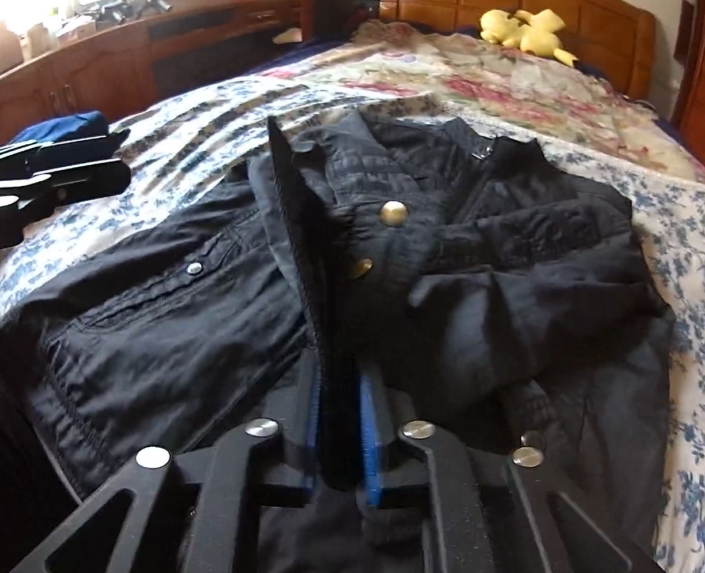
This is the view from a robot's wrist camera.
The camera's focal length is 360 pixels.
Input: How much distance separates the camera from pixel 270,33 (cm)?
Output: 142.0 cm
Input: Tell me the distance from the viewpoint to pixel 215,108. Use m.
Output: 0.634 m
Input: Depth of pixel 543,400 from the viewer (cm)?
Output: 18.7 cm
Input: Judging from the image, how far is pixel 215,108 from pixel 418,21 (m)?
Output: 1.389 m
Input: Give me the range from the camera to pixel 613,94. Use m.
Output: 1.012 m
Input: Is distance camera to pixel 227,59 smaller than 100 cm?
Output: No
